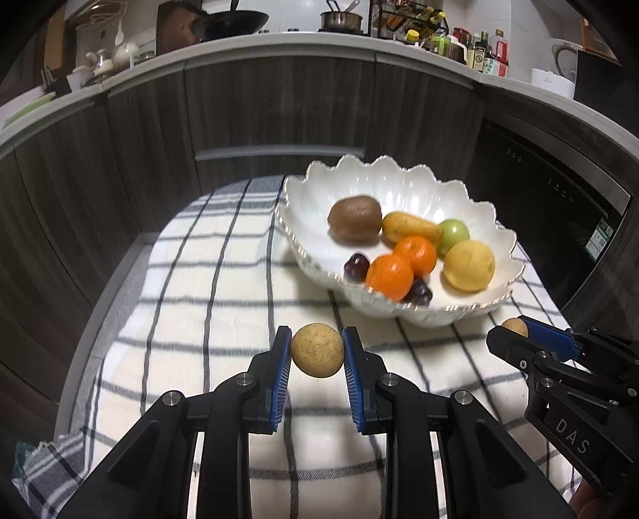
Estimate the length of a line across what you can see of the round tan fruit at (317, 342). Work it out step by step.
Actual size ≈ 2.6 cm
Edge pixels: (317, 322), (317, 378)
Apparent size = 378 − 322 = 56 px
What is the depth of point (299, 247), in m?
0.18
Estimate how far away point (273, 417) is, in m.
0.06
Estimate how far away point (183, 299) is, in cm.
22.5
